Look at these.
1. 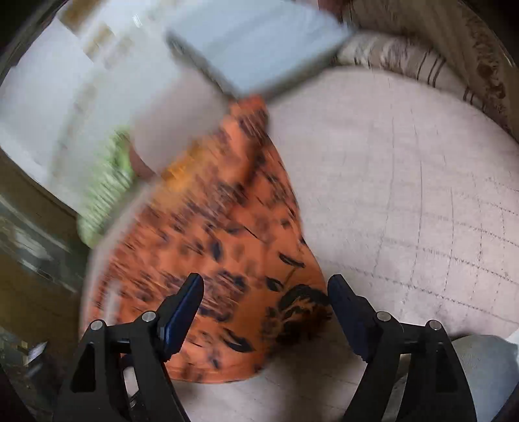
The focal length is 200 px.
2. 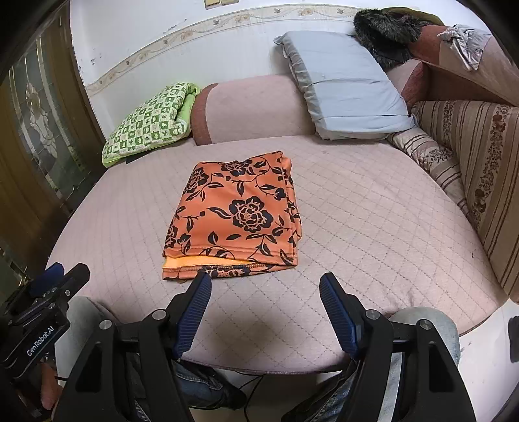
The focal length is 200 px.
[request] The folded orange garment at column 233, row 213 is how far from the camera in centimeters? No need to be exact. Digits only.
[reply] 36
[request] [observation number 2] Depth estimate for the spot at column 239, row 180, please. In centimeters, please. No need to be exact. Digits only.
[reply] 39
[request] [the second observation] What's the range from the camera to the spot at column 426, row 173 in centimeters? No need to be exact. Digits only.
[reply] 43
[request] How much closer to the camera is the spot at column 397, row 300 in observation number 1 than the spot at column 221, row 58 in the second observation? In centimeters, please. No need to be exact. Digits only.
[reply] 54
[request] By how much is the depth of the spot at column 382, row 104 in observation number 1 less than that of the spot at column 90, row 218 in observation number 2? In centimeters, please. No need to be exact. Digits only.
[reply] 25
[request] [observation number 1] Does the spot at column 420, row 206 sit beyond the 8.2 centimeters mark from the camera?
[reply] yes
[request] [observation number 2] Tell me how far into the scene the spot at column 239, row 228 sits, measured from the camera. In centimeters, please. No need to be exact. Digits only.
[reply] 34
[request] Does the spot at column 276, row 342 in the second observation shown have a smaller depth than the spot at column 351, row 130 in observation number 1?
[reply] yes
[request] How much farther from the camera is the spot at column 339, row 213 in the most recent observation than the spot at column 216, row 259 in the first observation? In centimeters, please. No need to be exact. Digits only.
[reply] 15
